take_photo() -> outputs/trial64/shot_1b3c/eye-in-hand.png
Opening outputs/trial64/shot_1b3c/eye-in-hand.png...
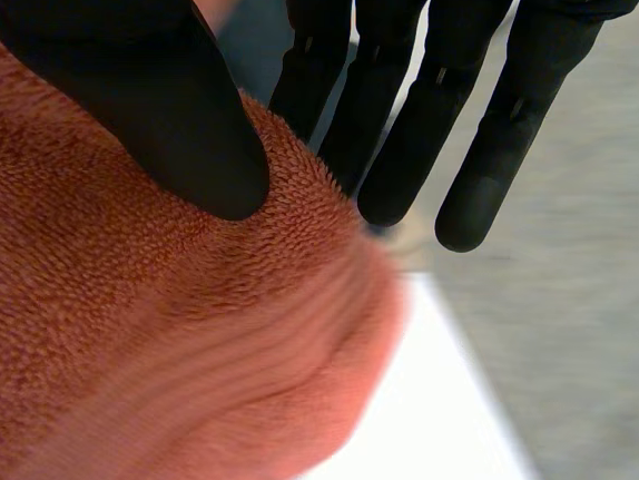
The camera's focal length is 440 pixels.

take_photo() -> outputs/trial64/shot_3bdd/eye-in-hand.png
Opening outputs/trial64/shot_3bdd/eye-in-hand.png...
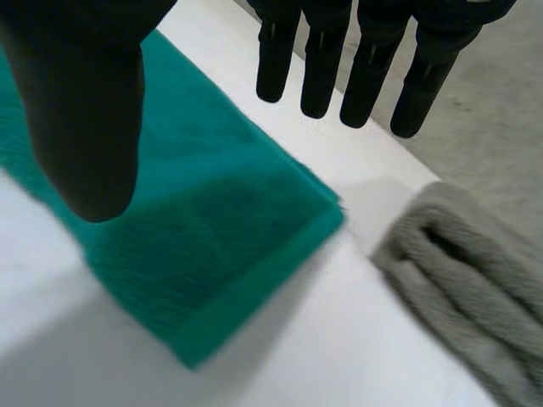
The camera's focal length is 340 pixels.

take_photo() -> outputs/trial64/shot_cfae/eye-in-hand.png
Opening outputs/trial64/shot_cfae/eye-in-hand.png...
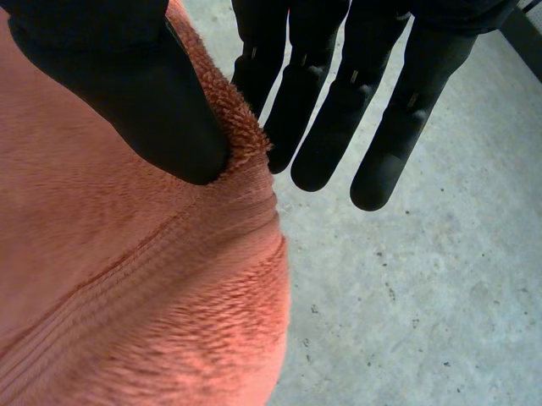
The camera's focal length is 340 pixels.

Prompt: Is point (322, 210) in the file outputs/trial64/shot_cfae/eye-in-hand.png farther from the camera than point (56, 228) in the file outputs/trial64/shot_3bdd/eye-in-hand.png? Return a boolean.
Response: true

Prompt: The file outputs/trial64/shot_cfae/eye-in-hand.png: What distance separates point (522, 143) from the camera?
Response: 0.958 metres

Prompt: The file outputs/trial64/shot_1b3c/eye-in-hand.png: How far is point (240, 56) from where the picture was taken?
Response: 0.331 metres

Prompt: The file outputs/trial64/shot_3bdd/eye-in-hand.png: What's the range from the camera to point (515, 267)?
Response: 0.206 metres

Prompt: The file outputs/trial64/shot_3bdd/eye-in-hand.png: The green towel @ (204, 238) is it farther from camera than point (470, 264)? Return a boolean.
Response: false

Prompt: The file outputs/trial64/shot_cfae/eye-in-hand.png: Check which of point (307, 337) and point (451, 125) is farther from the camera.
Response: point (451, 125)

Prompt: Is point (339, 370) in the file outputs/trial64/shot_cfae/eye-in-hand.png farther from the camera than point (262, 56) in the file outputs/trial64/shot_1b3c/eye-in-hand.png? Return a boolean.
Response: true

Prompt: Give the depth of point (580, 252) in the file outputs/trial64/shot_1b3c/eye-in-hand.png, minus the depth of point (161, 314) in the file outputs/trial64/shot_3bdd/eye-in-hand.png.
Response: 0.379 metres

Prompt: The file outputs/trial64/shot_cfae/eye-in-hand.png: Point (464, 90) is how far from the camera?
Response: 0.941 metres

